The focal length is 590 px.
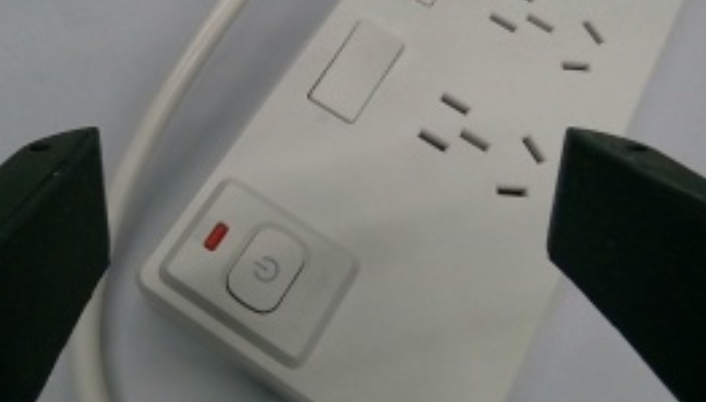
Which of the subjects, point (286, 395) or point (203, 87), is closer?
point (286, 395)

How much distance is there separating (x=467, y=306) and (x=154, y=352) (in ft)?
0.256

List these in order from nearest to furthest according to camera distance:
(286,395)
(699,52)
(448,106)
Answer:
1. (286,395)
2. (448,106)
3. (699,52)

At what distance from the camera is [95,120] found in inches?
6.33

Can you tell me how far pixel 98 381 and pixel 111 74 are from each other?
0.284 ft

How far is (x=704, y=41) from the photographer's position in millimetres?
210

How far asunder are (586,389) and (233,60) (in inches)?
5.33

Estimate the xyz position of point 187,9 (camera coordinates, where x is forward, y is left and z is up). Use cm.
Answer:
(17.7, 5.2, 6.0)

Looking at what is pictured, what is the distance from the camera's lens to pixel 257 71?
0.575ft

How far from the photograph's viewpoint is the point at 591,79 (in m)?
0.167

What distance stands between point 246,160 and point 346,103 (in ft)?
0.098

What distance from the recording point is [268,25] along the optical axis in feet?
0.592

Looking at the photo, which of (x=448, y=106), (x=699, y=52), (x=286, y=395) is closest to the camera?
(x=286, y=395)

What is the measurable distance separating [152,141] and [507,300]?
95 millimetres

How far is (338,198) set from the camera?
143 millimetres

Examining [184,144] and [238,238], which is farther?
[184,144]

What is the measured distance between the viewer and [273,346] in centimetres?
12.8

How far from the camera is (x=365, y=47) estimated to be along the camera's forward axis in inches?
6.11

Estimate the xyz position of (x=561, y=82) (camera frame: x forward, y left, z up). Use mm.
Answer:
(165, -57, 33)

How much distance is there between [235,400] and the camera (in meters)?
0.148

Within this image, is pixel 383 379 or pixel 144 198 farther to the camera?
pixel 144 198

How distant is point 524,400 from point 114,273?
11.3cm

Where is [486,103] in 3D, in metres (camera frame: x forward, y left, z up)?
(0.158, -0.035, 0.026)
